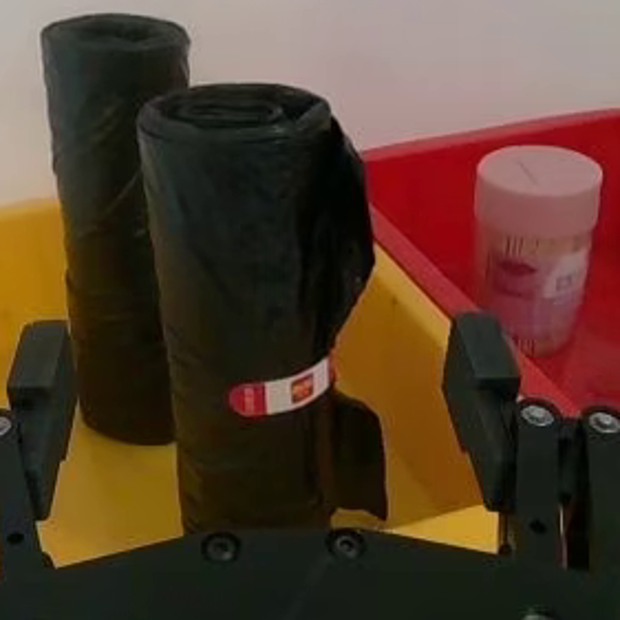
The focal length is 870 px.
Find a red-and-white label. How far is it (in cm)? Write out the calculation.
Position in the image: (276, 396)
Endpoints: (233, 408), (332, 377)
Size in the image = √((332 − 233)² + (408 − 377)²) = 104 px
Actual size ≈ 3.0 cm
Distance = focal length × actual size / size in the image = 870 × 3.0 / 104 = 25.1 cm
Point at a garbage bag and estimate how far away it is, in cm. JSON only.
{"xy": [252, 175], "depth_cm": 20.0}
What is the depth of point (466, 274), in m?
0.459
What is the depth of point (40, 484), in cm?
14.5
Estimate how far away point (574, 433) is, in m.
0.148
